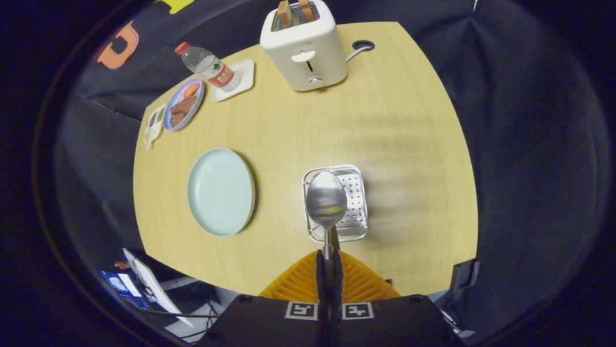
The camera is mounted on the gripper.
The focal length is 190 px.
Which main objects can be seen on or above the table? Toaster, bottle, plates, spoon, metal basket
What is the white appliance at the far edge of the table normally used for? Toasting bread
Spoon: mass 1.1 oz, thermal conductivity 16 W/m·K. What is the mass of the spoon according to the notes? 1.1 oz
Work out how far the toaster @ (303, 46) is from the camera's viewpoint. Give it in centimetres. No need to be exact. Answer in a sentence. The distance from the camera to the toaster @ (303, 46) is 22 cm.
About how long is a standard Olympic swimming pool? 50 metres
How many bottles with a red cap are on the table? There is one bottle with a red cap.
